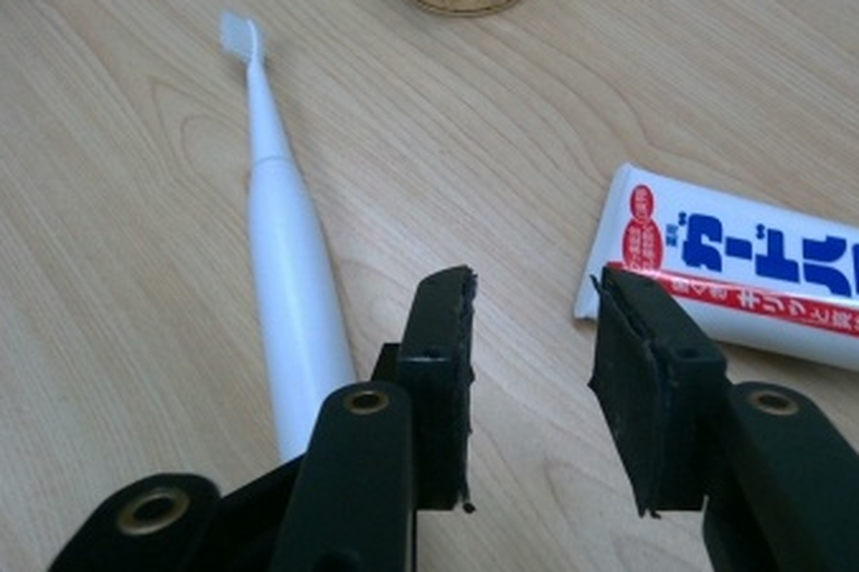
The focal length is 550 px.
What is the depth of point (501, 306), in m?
0.19
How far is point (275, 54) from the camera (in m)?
0.24
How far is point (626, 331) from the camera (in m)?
0.09
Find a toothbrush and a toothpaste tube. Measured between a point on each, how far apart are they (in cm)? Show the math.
Toothbrush: at (306, 347), depth ≈ 16.8 cm
Toothpaste tube: at (811, 288), depth ≈ 15.9 cm
Gap in the image plane ≈ 15.0 cm
Depth gap = 16.8 − 15.9 = 0.9 cm
Distance = √(gap in the image plane² + depth gap²) = √(15.0² + 0.9²) = 15.0 cm
